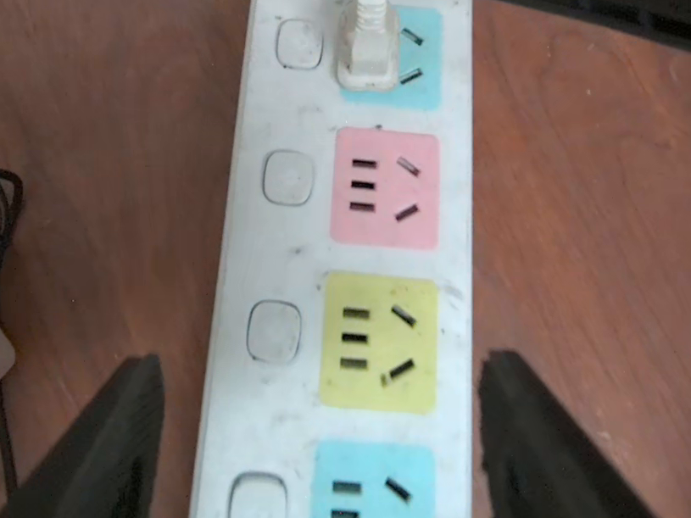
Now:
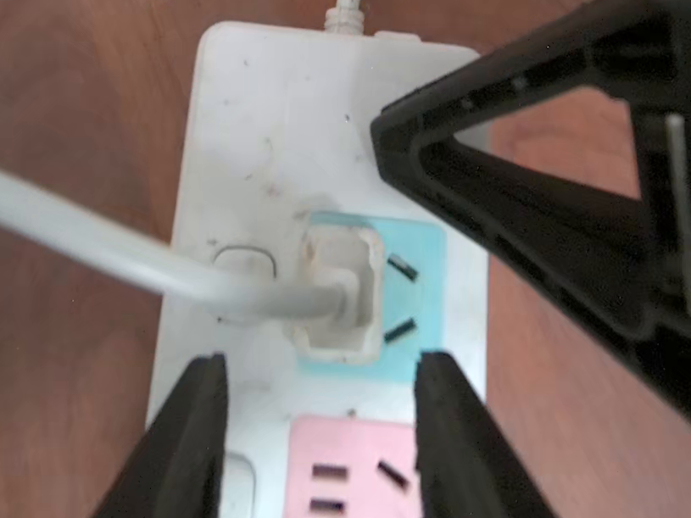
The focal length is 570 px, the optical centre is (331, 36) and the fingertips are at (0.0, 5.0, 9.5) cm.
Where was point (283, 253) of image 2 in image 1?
[327, 25]
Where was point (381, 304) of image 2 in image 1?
[398, 54]
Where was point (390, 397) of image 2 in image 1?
[405, 117]
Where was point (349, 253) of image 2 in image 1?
[379, 19]
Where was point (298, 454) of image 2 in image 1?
[342, 152]
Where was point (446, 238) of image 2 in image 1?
[443, 19]
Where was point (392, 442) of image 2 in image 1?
[408, 145]
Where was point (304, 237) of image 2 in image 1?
[343, 14]
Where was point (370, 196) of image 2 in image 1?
out of view
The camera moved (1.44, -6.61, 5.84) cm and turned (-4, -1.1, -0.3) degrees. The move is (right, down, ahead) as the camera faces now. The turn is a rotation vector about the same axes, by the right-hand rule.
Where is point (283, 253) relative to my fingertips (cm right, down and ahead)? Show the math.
Match in image 1: (327, 25)
Lens distortion: small
Without the rotation = (327, 25) rotated by (4, 1.1, 0.3) degrees = (338, -15)
Parallax in y = -15 − 253 = -268 px
Pixels from centre = -15 − 36 = -51 px
Depth = (focal length × move down − pixels from centre × move ahead) ÷ parallax = (570 × (-6.61) − (-51) × 5.84) ÷ (-268) = (-3767.7 − (-297.84)) ÷ (-268) = -3469.86 ÷ (-268) = 12.9 cm
Right of the camera ≈ -1.1 cm
Down from the camera ≈ 4.6 cm
Offset = (right, down, depth) − fingertips = (-1.1, 4.6, 12.9) − (0.0, 5.0, 9.5) = (-1.1, -0.4, 3.4) cm
Between the fingers? no
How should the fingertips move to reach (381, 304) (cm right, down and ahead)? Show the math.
Match in image 1: (398, 54)
Lens distortion: small
Without the rotation = (398, 54) rotated by (4, 1.1, 0.3) degrees = (409, 15)
Parallax in y = 15 − 304 = -289 px
Pixels from centre = 15 − 36 = -21 px
Depth = (focal length × move down − pixels from centre × move ahead) ÷ parallax = (570 × (-6.61) − (-21) × 5.84) ÷ (-289) = (-3767.7 − (-122.64)) ÷ (-289) = -3645.06 ÷ (-289) = 12.6 cm
Right of the camera ≈ 1.1 cm
Down from the camera ≈ 5.6 cm
Offset = (right, down, depth) − fingertips = (1.1, 5.6, 12.6) − (0.0, 5.0, 9.5) = (1.1, 0.6, 3.1) cm
Between the fingers? no
